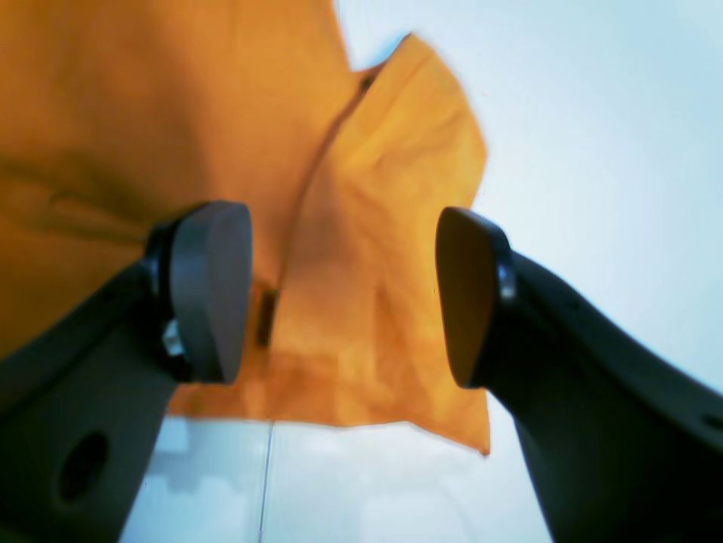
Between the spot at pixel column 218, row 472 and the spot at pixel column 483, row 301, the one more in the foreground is the spot at pixel column 483, row 301.
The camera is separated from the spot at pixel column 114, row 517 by 71 millimetres.
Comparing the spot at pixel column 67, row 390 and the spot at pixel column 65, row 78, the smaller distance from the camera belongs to the spot at pixel column 67, row 390.
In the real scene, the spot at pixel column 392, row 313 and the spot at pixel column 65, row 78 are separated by 210 millimetres, point to point.
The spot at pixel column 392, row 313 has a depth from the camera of 235 millimetres.
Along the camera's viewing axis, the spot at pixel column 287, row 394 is 232 millimetres out.
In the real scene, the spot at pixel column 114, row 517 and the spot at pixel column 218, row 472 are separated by 178 millimetres, point to point.
